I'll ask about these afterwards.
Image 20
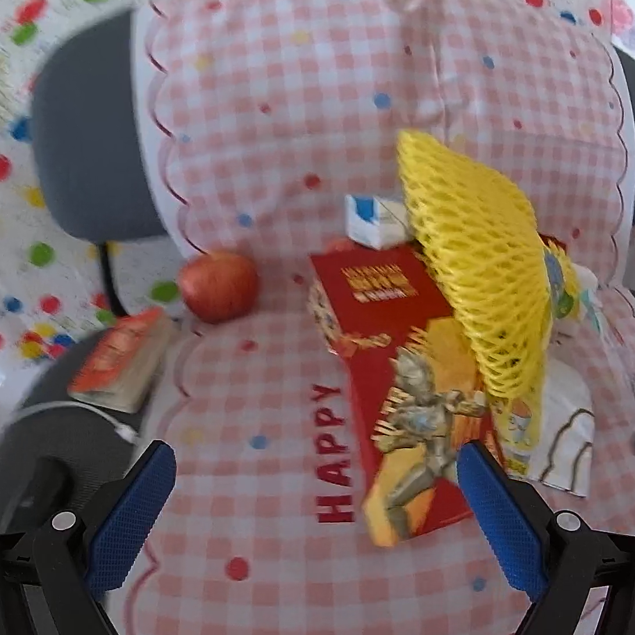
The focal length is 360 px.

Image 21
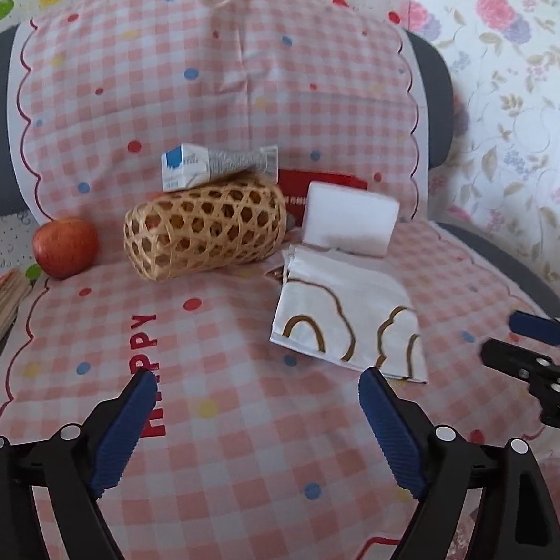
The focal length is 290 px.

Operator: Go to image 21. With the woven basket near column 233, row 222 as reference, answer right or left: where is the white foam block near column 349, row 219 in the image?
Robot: Right.
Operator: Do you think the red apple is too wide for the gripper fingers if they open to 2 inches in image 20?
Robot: Yep.
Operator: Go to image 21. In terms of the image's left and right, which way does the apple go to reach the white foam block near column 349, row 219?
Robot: Right.
